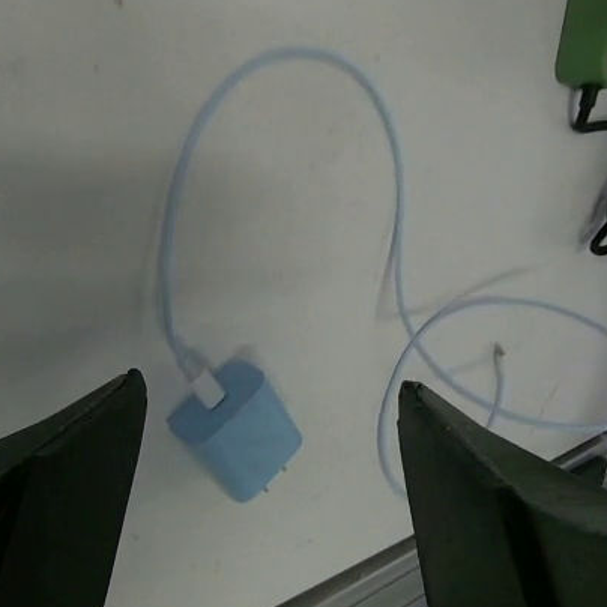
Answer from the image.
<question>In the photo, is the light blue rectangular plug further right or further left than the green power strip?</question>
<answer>Left</answer>
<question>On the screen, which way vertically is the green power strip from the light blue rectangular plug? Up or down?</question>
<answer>Up</answer>
